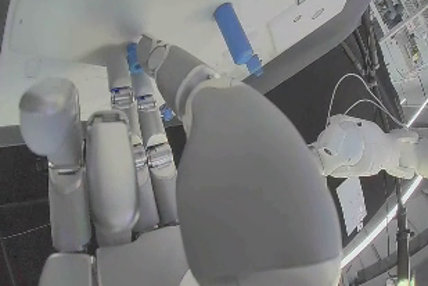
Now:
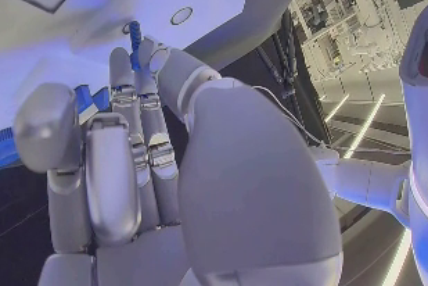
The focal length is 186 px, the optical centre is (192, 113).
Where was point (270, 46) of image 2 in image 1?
[353, 42]
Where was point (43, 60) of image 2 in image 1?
[255, 30]
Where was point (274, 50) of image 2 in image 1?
[357, 45]
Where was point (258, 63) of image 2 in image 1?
[343, 57]
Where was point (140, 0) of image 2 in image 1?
[307, 3]
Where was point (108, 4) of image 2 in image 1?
[296, 4]
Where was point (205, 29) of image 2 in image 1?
[319, 24]
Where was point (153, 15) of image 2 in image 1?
[306, 12]
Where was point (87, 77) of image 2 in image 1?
[260, 48]
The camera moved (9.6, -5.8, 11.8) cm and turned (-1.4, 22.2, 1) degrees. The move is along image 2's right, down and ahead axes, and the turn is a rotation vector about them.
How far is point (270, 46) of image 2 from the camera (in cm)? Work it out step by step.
Match in image 1: (353, 42)
Lens distortion: too large to triangulate
Depth by eye ≈ 70.6 cm
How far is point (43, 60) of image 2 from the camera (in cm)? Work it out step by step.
Match in image 1: (255, 30)
Lens distortion: too large to triangulate
Depth by eye ≈ 10.5 cm
